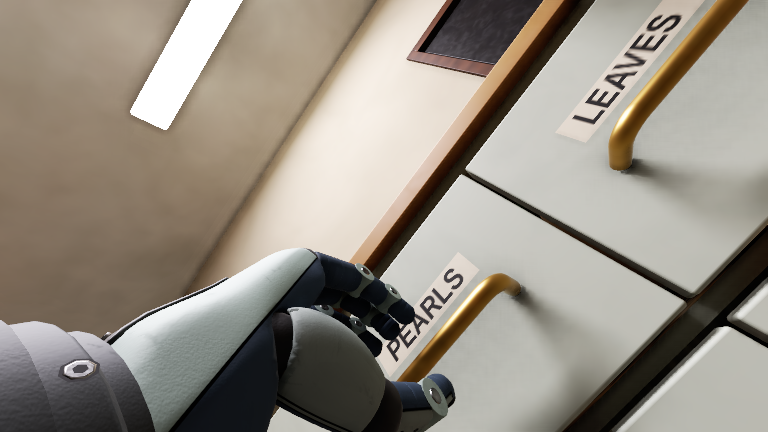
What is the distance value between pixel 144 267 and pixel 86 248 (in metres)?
0.235

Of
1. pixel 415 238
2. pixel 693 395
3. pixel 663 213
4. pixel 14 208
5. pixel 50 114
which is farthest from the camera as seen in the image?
pixel 14 208

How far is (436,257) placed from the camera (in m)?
0.207

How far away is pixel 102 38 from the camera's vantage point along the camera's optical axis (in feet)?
3.096

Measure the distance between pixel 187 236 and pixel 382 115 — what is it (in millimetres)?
1200

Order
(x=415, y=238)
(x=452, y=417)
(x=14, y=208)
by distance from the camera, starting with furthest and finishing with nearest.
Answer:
(x=14, y=208)
(x=415, y=238)
(x=452, y=417)

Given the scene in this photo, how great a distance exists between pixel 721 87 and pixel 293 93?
146.1 centimetres

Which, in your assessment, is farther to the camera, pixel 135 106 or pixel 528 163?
pixel 135 106

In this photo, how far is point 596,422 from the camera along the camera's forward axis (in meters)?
0.140

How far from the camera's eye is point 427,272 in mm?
207

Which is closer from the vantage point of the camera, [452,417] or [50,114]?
[452,417]

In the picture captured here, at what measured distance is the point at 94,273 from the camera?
129.6cm

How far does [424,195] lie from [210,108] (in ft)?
4.345

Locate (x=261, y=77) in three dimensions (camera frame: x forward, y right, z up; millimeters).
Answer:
(1248, -553, 625)

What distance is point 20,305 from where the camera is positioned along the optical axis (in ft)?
3.963

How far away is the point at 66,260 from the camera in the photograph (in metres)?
1.213

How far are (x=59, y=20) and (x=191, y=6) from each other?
0.383 m

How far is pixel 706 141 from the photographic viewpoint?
13.7 centimetres

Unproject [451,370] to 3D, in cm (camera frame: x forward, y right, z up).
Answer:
(17.4, 4.3, -9.7)

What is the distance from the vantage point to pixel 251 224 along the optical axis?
136.3 cm

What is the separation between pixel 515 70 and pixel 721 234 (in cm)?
17.0

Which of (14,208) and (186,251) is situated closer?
(14,208)

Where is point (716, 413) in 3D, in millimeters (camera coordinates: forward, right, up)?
(109, 131, -78)
